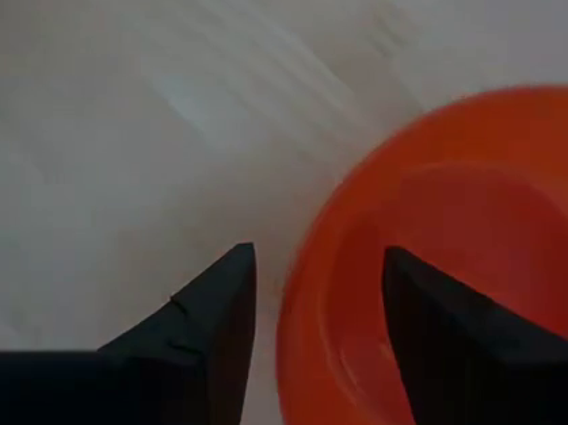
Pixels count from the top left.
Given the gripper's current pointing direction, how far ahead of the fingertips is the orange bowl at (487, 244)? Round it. approximately 0.03 m
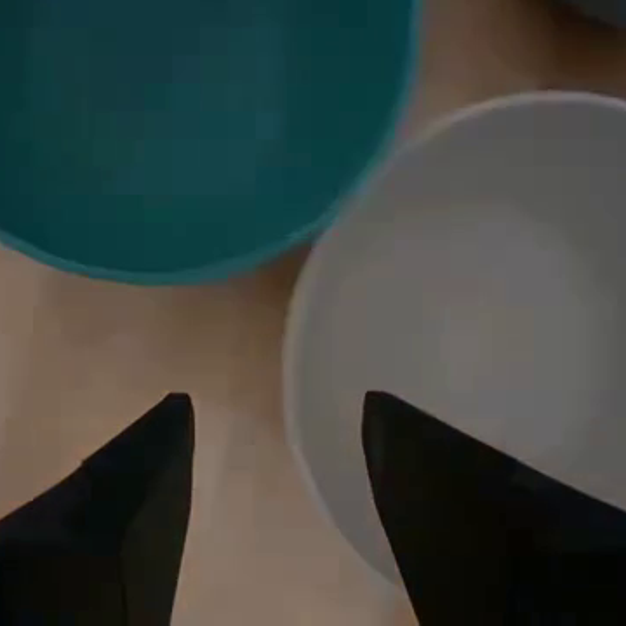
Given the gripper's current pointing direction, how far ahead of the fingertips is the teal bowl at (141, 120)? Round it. approximately 0.12 m
